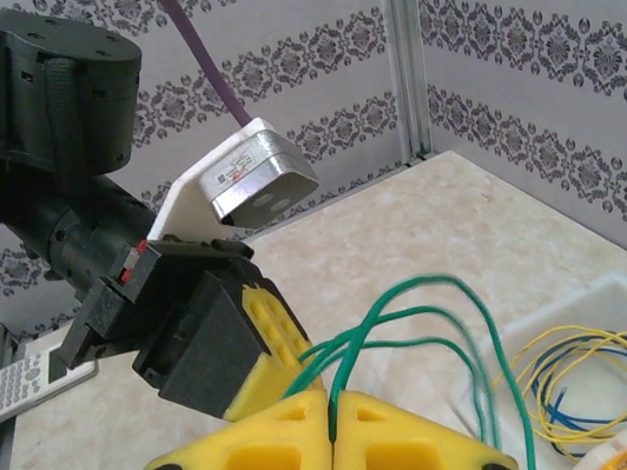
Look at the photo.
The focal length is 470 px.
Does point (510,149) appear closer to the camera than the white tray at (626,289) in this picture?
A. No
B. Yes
A

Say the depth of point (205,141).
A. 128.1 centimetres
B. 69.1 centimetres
B

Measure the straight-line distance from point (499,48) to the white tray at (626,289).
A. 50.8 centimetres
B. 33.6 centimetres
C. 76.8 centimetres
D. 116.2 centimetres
B

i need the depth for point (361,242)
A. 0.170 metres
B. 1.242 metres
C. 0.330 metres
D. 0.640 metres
D

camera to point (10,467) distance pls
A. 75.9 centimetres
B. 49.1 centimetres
B

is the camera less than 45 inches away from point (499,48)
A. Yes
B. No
A

